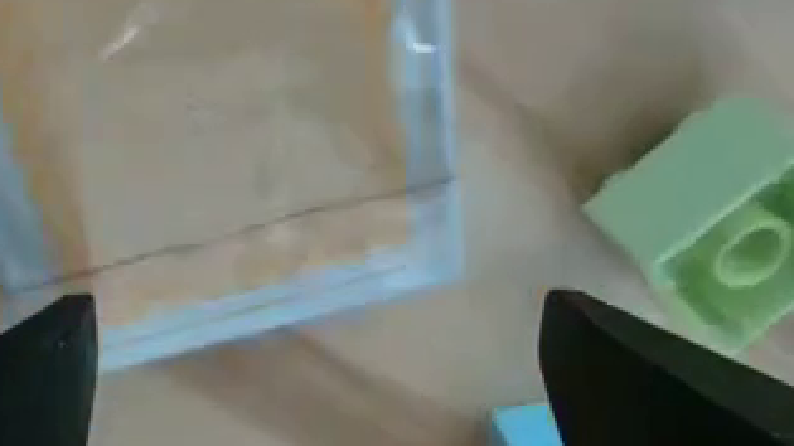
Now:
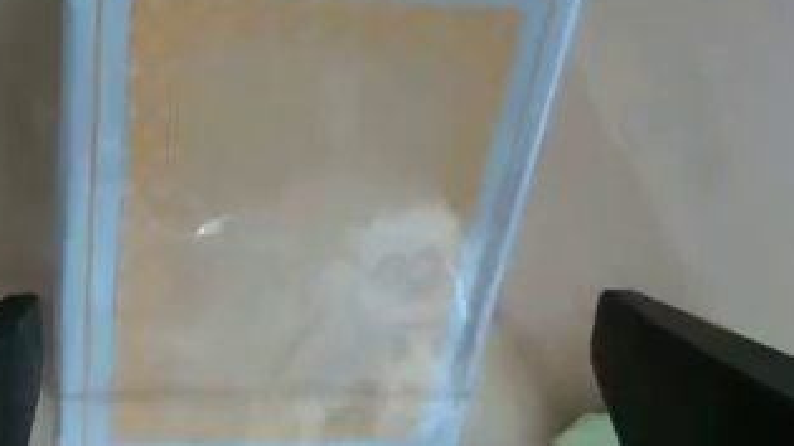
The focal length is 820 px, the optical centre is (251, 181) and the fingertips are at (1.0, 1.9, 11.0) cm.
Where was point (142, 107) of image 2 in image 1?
out of view
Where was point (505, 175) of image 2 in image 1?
out of view
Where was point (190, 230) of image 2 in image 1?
[71, 73]
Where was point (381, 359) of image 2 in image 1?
[346, 165]
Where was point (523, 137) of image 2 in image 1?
out of view
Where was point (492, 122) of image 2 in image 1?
out of view
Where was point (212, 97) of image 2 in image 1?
out of view
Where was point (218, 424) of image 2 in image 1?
[195, 279]
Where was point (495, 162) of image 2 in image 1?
out of view
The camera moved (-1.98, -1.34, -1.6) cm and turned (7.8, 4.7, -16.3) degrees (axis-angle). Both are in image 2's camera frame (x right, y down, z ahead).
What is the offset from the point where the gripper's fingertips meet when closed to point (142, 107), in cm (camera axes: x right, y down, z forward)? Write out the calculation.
Same point in image 1: out of view, so can't triangulate
Depth ≈ 10.8 cm
Right of the camera = (x - centre x) × depth / focal length = (142 - 251) × 10.8 / 820 = -1.4 cm
Down from the camera = (y - centre y) × depth / focal length = (107 - 181) × 10.8 / 820 = -1.0 cm
From the fingertips = (right, down, depth) - fingertips = (-1.4, -1.0, 10.8) - (1.0, 1.9, 11.0) = (-2.4, -2.9, -0.2) cm
Between the fingers? no
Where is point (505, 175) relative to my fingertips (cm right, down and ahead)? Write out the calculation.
Same point in image 1: out of view, so can't triangulate
Depth ≈ 12.4 cm
Right of the camera = (x - centre x) × depth / focal length = (505 - 251) × 12.4 / 820 = 3.8 cm
Down from the camera = (y - centre y) × depth / focal length = (175 - 181) × 12.4 / 820 = -0.1 cm
From the fingertips = (right, down, depth) - fingertips = (3.8, -0.1, 12.4) - (1.0, 1.9, 11.0) = (2.8, -2.0, 1.4) cm
Between the fingers? no
